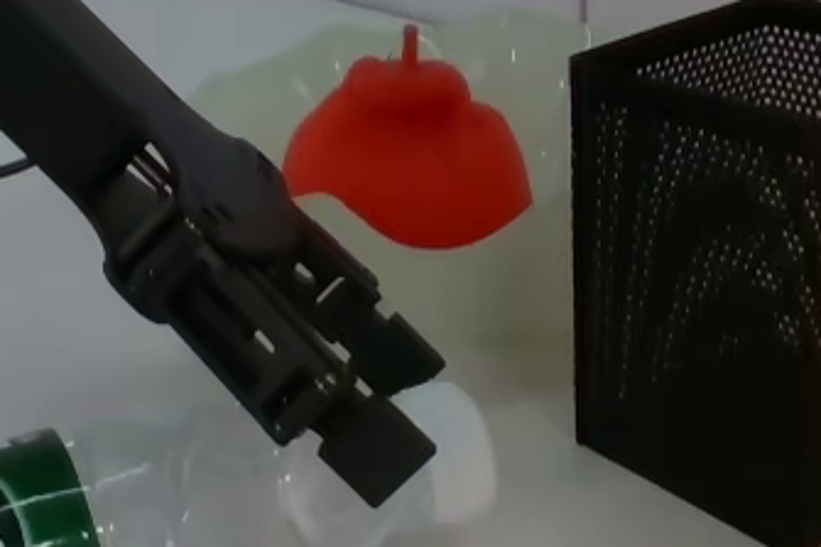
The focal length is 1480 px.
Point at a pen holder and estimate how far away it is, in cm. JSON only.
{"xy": [792, 163], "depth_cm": 31.4}
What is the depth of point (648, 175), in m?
0.35
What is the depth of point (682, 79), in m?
0.38
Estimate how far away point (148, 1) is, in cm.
91.5
